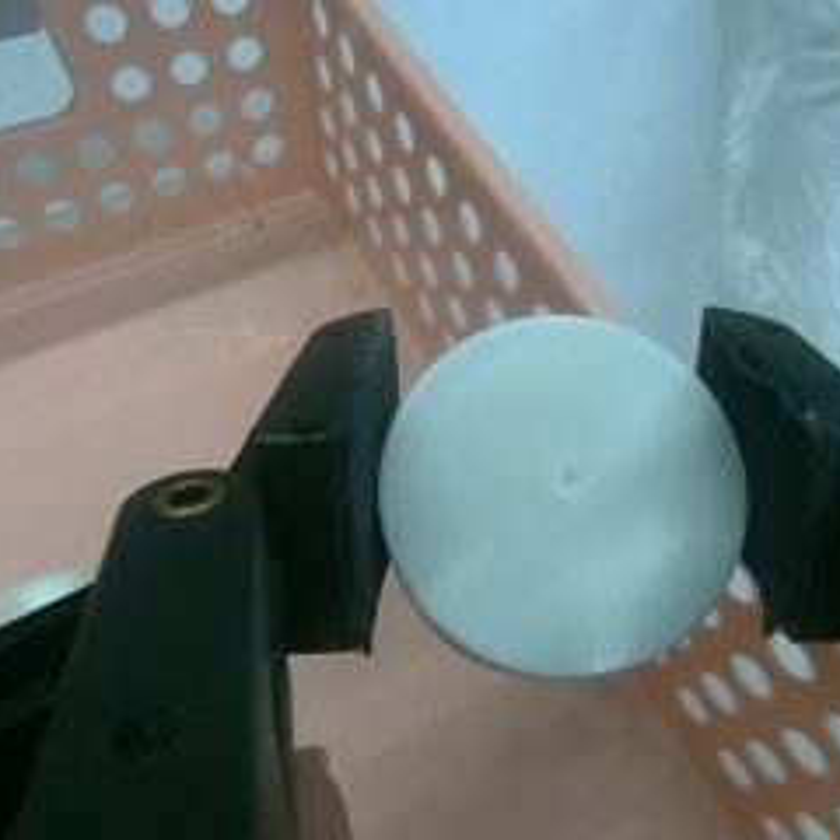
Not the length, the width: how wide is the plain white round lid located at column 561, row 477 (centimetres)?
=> 3.9 cm
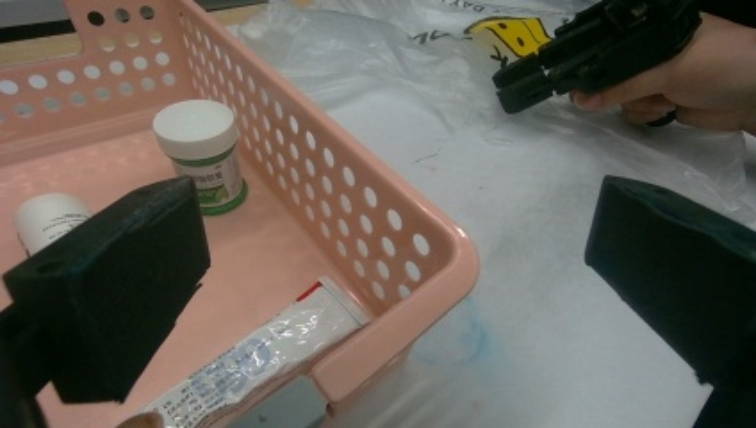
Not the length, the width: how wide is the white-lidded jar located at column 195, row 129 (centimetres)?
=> 3.3 cm
